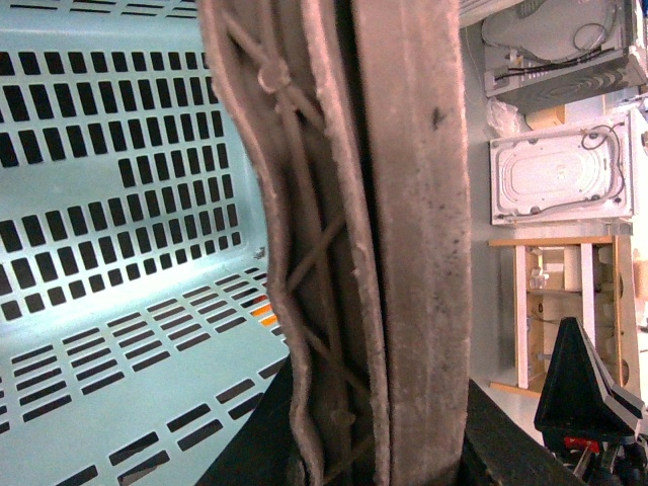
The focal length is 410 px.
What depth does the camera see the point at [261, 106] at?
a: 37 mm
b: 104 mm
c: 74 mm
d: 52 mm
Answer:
c
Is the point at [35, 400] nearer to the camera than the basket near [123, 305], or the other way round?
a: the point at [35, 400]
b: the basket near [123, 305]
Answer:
a
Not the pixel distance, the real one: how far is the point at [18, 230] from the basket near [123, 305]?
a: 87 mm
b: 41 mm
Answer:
a
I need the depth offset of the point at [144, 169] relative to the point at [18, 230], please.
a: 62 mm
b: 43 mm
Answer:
b
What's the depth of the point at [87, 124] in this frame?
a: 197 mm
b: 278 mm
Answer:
b
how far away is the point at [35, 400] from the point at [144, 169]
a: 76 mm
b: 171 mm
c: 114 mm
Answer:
b
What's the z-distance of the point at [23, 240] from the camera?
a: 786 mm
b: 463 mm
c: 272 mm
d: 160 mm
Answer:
c
